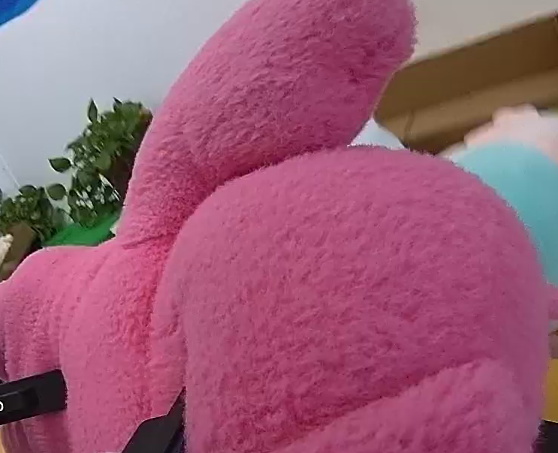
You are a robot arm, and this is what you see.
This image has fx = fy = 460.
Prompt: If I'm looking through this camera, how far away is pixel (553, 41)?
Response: about 52.1 centimeters

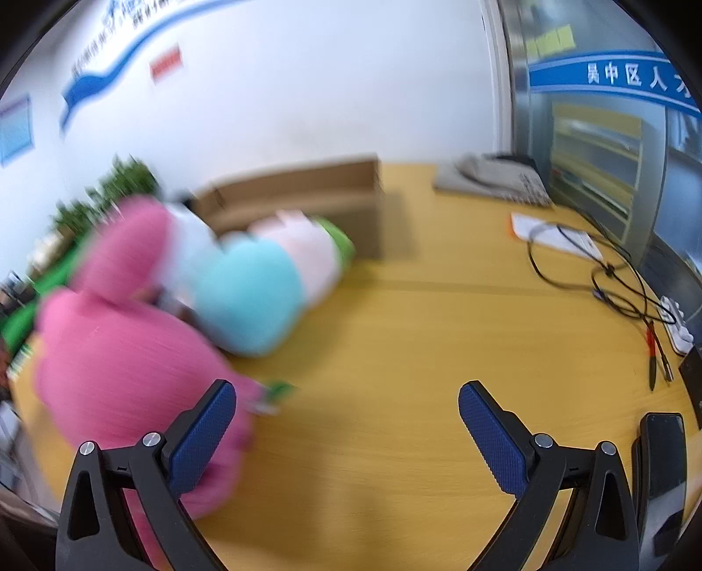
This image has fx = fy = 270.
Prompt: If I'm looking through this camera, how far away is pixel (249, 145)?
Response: about 93.6 centimeters

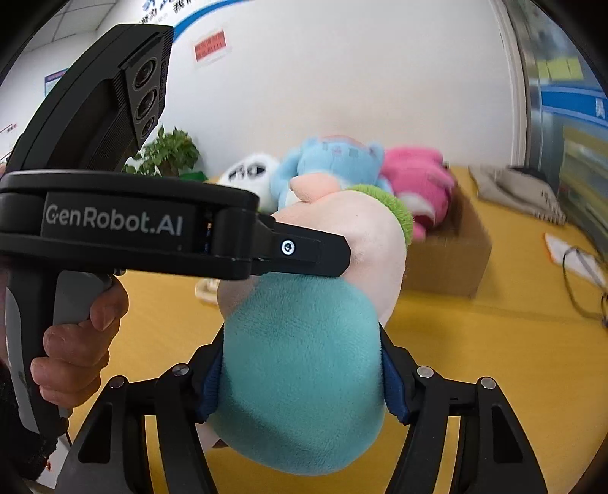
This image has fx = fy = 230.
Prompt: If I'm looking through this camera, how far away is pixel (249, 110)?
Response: about 95.4 centimeters

